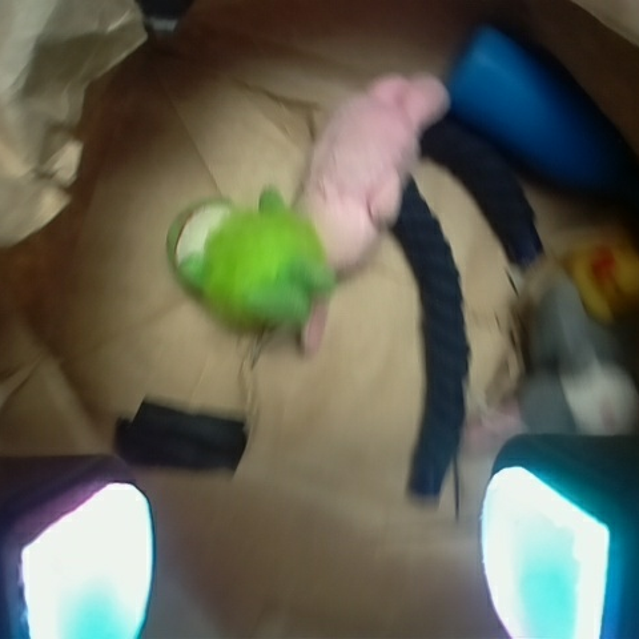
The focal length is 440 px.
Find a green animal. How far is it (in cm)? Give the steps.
Location: (253, 262)
Endpoints: (208, 307), (296, 213)
Size in the image = sqrt((296 - 208)**2 + (307 - 213)**2) = 129 px
True size ~ 4.6 cm
Depth = focal length * true size / size in the image = 440 * 4.6 / 129 = 15.7 cm
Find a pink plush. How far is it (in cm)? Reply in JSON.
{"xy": [365, 149], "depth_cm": 15.6}
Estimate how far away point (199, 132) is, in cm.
19.3
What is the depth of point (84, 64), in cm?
10.5
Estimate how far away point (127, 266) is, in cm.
19.1
